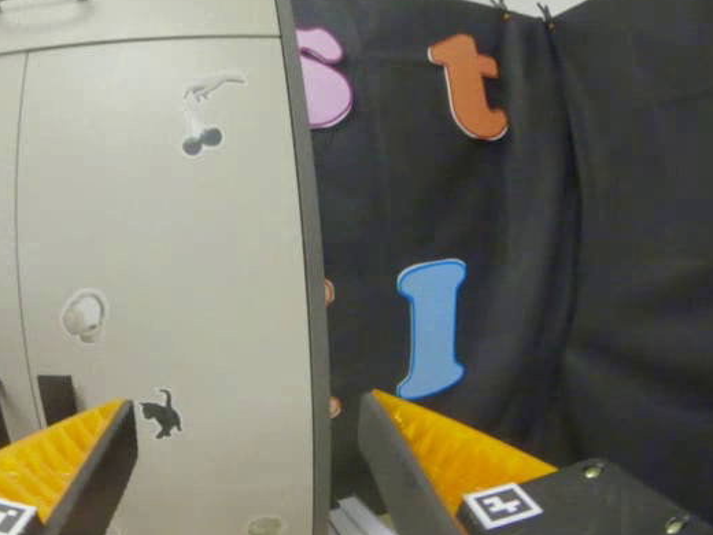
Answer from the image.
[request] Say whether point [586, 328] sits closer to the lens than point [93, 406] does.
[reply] no
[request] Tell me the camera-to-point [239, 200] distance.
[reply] about 355 millimeters
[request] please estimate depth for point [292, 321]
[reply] about 372 millimeters
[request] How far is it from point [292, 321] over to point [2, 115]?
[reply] about 341 millimeters
